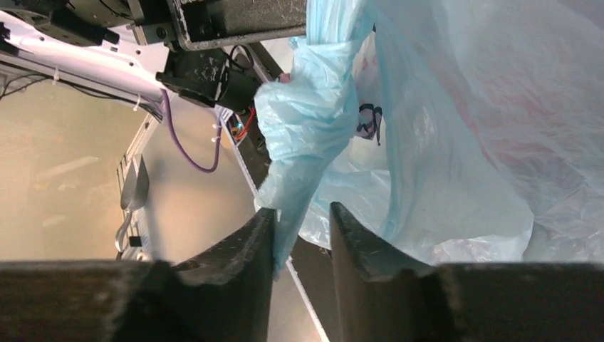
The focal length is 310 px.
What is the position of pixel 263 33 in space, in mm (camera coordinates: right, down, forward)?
(-20, -69, 153)

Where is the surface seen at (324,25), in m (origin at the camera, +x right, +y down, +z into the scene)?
(0.008, -0.060, 0.125)

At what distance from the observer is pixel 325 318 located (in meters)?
0.360

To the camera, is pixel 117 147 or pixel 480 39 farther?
pixel 117 147

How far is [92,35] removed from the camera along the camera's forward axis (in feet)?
0.792

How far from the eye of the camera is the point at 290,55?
0.486 metres

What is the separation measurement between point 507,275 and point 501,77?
0.306m

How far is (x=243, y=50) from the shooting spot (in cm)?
55.5

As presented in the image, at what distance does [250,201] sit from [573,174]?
39.0 cm

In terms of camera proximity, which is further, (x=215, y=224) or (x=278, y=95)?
(x=215, y=224)

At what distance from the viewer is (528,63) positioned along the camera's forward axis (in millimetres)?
269

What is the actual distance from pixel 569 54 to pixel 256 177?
392mm

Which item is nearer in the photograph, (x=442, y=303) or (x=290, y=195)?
(x=442, y=303)

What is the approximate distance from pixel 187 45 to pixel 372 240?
14.1cm

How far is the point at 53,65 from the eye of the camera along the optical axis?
59.3 cm

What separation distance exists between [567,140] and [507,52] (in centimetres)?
9.3

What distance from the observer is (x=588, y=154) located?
23.6cm

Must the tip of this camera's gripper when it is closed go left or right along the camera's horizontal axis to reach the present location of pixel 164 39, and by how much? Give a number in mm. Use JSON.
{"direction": "left", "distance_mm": 75}

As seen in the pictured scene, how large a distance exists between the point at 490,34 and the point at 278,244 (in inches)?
11.33

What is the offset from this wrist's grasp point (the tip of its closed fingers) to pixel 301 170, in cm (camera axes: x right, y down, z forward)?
(-0.1, -1.8, -1.9)

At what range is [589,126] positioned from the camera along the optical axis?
239 mm

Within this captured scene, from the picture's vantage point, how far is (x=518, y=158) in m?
0.260

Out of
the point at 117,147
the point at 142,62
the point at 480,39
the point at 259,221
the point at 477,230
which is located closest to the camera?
the point at 259,221

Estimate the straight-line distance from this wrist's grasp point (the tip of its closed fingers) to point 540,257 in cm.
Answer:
22.1

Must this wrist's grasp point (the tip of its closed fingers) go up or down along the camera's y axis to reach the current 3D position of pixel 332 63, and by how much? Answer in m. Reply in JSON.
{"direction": "up", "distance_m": 0.061}

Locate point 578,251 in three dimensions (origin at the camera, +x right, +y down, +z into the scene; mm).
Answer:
(210, 60, 233)

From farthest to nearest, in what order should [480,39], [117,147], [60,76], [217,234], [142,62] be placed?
1. [117,147]
2. [60,76]
3. [217,234]
4. [142,62]
5. [480,39]
